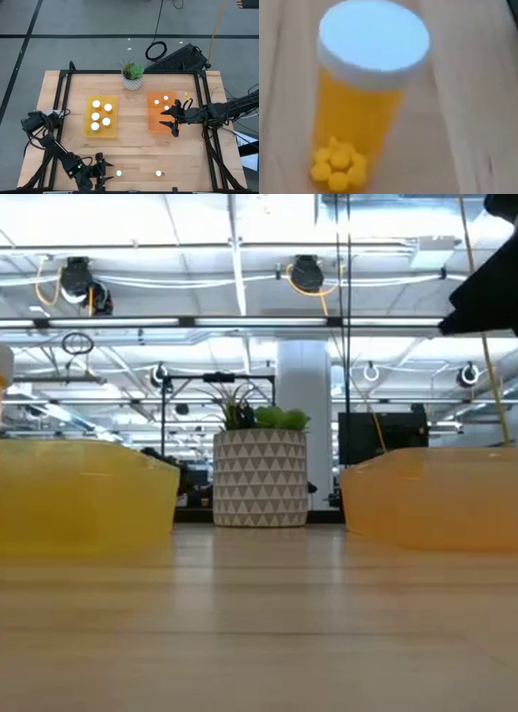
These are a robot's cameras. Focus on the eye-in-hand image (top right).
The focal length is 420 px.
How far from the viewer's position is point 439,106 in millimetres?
179

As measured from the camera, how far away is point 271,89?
16.6 centimetres

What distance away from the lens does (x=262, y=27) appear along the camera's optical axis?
19.0 cm

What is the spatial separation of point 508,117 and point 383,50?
0.096 meters

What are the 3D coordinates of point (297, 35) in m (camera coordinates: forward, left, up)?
(0.191, 0.041, 0.028)

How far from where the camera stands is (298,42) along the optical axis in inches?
7.41

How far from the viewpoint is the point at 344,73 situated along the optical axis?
10.0cm

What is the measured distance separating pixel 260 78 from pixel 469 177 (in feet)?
0.290

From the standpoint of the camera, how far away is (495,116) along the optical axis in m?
0.181

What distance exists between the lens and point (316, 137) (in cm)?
13.0

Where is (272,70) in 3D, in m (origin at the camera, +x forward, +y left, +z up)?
(0.173, 0.048, 0.011)

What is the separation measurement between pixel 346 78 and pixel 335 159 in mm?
36

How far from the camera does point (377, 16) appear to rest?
0.108 meters

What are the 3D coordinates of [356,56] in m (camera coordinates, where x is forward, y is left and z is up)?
(0.097, 0.008, 0.009)

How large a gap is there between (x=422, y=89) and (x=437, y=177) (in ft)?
0.139

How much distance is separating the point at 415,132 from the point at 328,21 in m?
0.076

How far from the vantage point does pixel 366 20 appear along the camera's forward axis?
0.106m

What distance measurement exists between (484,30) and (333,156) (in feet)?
0.387
